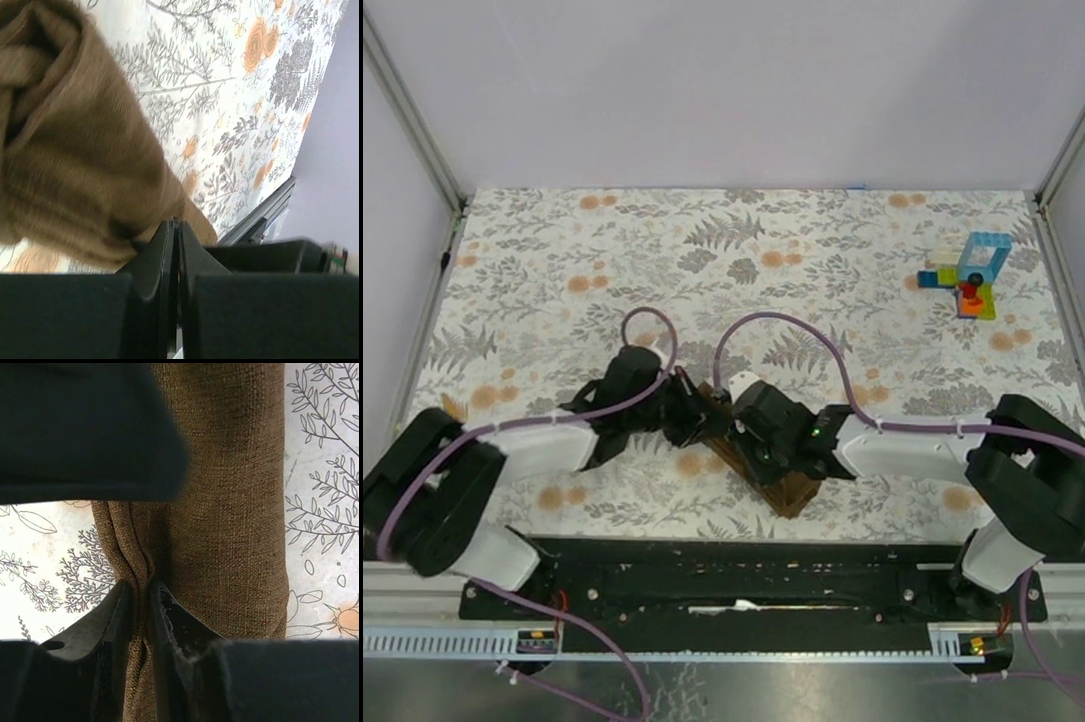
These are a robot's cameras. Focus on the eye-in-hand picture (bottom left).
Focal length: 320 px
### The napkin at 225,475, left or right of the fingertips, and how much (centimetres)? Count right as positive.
3.1

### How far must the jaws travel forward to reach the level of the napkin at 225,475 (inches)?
0.5

